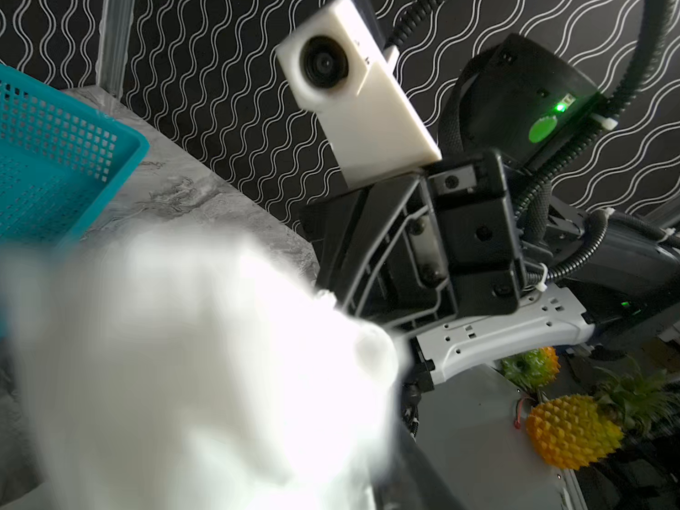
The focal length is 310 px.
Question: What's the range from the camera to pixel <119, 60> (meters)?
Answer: 0.615 m

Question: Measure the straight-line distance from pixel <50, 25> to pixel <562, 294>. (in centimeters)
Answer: 87.1 cm

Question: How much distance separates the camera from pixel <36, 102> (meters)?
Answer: 0.379 m

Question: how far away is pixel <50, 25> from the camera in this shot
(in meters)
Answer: 0.483 m

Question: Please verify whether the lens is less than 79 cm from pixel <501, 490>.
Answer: Yep

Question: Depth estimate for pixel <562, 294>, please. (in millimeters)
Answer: 350 mm

